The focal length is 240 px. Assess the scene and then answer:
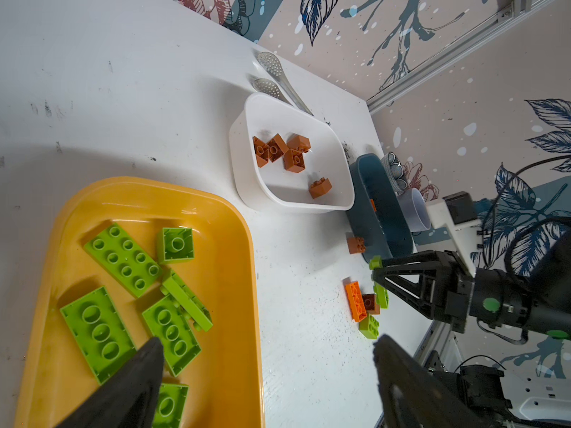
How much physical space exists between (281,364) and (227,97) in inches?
15.01

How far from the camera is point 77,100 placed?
0.230 meters

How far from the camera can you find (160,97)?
299 millimetres

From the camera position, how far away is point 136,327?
8.47 inches

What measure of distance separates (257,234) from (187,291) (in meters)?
0.137

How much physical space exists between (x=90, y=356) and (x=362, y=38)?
30.00 inches

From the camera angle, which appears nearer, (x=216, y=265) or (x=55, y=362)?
(x=55, y=362)

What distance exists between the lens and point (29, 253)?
177mm

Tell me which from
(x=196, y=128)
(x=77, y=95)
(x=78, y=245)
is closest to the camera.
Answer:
(x=78, y=245)

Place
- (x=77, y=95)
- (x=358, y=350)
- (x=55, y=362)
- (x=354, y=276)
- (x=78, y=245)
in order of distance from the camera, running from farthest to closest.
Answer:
(x=354, y=276) > (x=358, y=350) > (x=77, y=95) > (x=78, y=245) > (x=55, y=362)

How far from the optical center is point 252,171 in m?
0.300

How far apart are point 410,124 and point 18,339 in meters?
1.008

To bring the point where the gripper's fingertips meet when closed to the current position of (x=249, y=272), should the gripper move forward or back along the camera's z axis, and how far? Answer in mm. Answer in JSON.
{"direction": "forward", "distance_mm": 154}

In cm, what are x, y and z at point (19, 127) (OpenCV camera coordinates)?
(-23.3, -7.1, 19.2)

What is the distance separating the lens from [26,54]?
20.9cm

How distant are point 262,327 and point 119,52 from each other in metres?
0.368

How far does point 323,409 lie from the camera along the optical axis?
35.5cm

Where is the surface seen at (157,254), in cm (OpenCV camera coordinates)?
(-13.0, 3.9, 23.7)

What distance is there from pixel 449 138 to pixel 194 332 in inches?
34.62

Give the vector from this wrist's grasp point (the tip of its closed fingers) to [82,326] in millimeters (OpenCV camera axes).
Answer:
(-154, 34, 87)

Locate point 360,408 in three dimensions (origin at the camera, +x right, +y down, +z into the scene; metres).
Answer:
(0.123, 0.300, 0.414)

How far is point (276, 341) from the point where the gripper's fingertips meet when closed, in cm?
26.0

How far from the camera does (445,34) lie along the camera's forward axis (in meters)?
0.703

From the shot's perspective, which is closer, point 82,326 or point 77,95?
point 82,326

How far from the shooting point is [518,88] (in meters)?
0.679

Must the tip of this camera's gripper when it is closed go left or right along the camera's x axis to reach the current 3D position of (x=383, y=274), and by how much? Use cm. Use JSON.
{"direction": "right", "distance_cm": 14.0}

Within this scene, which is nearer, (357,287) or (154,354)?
(154,354)
